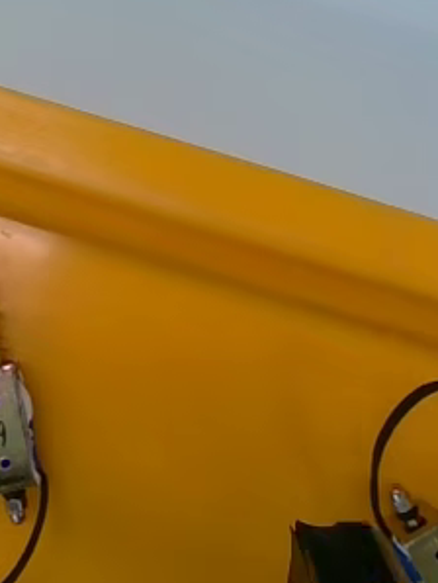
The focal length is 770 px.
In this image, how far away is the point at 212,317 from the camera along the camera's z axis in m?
0.213

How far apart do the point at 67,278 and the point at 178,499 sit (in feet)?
0.213

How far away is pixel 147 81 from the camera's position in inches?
8.38

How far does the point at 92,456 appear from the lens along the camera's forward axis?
0.679ft

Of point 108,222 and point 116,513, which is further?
point 116,513

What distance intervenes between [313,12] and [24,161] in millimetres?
119

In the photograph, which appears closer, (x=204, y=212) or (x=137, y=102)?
(x=204, y=212)

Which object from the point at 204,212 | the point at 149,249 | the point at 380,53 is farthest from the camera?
the point at 380,53

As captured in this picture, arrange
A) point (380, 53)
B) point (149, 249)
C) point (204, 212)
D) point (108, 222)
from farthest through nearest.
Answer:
point (380, 53) > point (149, 249) > point (108, 222) > point (204, 212)

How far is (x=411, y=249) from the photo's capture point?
0.153 meters

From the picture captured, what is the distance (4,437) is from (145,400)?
3.9 cm

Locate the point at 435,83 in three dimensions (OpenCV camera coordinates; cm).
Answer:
(6.3, -6.1, 22.8)

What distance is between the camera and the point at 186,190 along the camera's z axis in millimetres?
146

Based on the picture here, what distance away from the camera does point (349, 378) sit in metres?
0.220

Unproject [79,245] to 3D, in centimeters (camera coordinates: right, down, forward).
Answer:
(-3.8, -1.2, 20.7)

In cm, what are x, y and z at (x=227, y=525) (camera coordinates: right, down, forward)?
(0.2, 6.1, 21.3)

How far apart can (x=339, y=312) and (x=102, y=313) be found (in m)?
0.063

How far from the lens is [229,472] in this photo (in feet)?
0.700

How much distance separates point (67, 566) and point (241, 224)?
0.111 metres

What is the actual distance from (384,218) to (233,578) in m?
0.111

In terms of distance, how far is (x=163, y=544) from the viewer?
21.0cm

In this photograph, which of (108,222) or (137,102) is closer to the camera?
(108,222)

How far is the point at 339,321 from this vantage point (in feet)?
0.713
